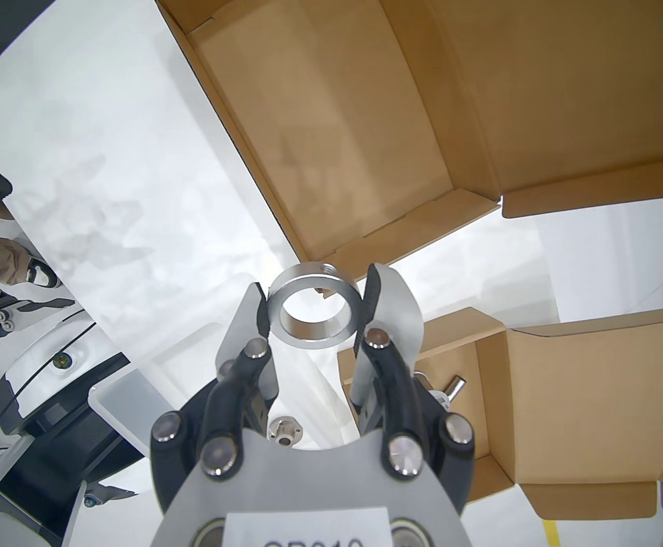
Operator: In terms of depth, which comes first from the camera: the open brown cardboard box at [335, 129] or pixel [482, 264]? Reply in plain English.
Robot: The closer one is the open brown cardboard box at [335, 129].
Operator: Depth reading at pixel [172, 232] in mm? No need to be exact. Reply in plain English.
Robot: The camera is 314 mm from pixel [172, 232].
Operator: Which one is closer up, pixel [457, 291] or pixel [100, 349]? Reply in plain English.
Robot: I'd say pixel [457, 291].
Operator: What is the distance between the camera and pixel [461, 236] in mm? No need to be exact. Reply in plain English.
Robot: Pixel [461, 236] sits about 332 mm away.
